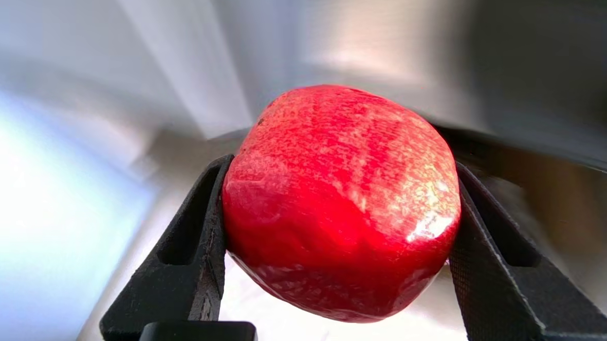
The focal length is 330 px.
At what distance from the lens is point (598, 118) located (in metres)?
0.266

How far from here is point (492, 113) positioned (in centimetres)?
28.1

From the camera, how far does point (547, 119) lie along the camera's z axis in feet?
0.893

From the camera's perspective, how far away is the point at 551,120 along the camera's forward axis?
0.272m

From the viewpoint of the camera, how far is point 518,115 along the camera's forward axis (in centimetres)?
27.8

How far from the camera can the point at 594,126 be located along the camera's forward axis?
0.864 feet
